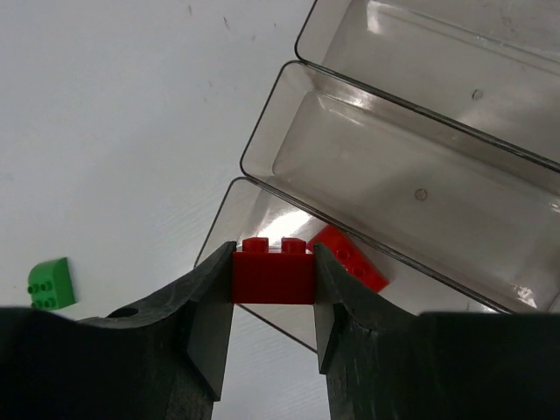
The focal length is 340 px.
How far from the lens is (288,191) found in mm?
276

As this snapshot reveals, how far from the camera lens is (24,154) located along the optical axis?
1.141 feet

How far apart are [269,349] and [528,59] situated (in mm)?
286

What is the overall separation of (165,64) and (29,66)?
0.159m

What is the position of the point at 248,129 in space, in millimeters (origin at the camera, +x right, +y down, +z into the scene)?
(-32, -64, 284)

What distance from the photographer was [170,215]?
12.02 inches

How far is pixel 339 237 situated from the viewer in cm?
24.7

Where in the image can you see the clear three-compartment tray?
(262, 140)

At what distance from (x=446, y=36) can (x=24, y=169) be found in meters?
0.407

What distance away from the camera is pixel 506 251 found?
236 millimetres

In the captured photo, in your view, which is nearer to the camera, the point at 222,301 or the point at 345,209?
the point at 222,301

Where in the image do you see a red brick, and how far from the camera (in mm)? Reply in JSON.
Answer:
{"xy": [273, 273], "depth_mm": 131}

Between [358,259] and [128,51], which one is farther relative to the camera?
[128,51]

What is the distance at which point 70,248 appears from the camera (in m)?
0.336

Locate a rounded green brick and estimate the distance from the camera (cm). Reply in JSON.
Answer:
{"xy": [49, 284], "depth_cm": 31.9}

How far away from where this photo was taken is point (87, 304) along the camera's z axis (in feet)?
1.091

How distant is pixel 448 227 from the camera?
0.246 metres

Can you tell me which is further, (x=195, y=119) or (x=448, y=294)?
(x=195, y=119)

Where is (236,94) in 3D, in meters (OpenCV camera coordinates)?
(-0.043, -0.094, 0.285)

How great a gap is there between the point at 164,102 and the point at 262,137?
121 millimetres
